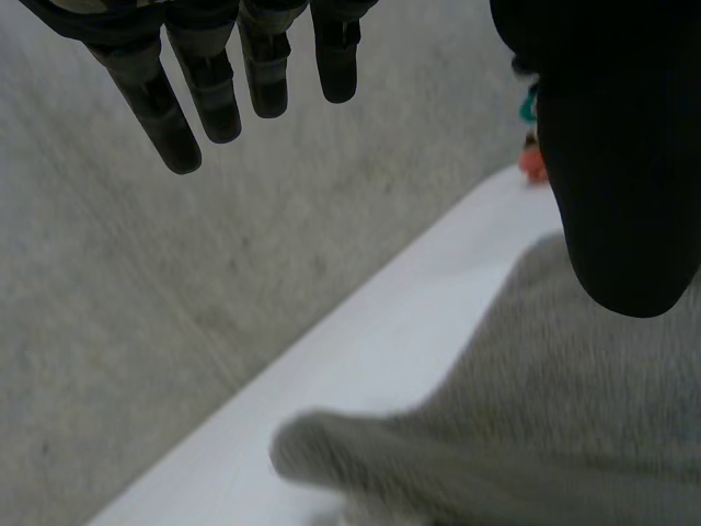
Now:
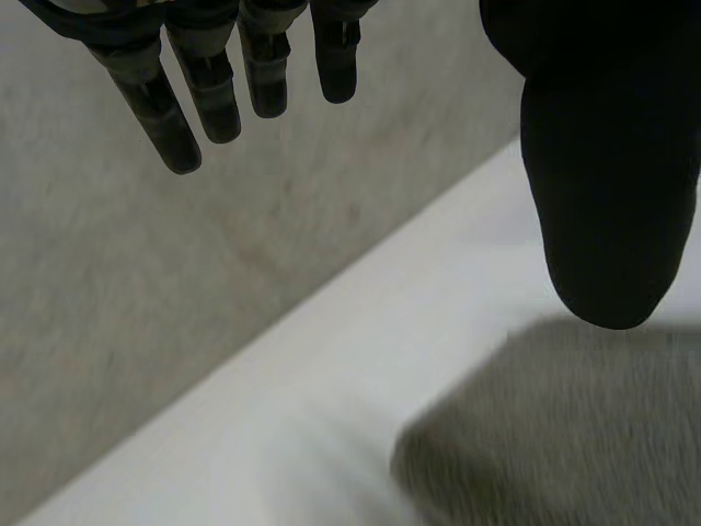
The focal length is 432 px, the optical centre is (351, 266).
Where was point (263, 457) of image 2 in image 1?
out of view
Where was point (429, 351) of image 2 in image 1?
[386, 393]
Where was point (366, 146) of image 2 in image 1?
[327, 198]
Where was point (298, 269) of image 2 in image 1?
[262, 329]
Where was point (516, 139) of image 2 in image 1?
[483, 183]
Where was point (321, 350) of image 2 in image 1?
[277, 410]
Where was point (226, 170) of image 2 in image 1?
[178, 230]
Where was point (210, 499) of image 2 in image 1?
out of view
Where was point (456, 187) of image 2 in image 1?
[426, 233]
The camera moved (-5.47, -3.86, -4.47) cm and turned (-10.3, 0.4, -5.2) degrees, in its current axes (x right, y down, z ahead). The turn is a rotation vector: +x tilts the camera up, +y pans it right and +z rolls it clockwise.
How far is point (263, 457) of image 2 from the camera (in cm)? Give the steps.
In image 1: out of view, so can't triangulate
Estimated depth ≈ 38.7 cm
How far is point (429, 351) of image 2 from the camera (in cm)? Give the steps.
In image 1: (386, 393)
Lens distortion: small
With the camera's turn undone = (386, 393) rotated by (10.3, -0.4, 5.2) degrees = (374, 314)
Disparity in x = 374 - 429 = -55 px
Pixels from centre = 374 - 351 = 23 px
Depth = (focal length * move right - pixels from centre * move ahead) / disparity = (432 * (-5.47) - 23 * (-4.47)) / (-55) = (-2363.04 - (-102.81)) / (-55) = -2260.23 / (-55) = 41.1 cm
